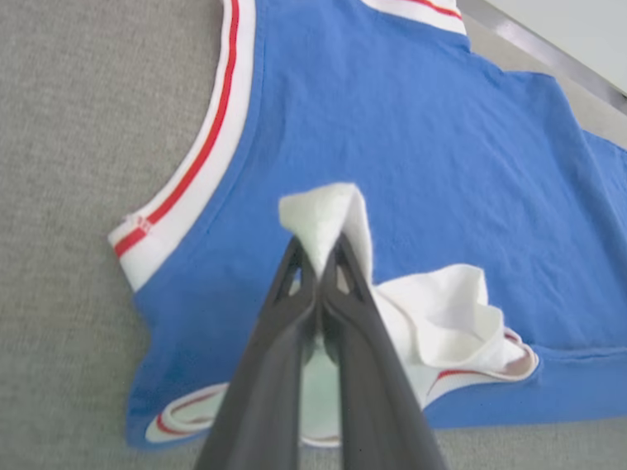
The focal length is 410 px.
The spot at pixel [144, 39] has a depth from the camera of 19 centimeters.
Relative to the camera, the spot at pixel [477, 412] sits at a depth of 22 centimeters.
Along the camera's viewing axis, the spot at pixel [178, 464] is 15 centimeters out.
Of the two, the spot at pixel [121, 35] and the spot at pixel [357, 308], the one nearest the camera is the spot at pixel [357, 308].
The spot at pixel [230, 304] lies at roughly 17 centimeters from the camera.
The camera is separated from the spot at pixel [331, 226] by 9 centimeters.
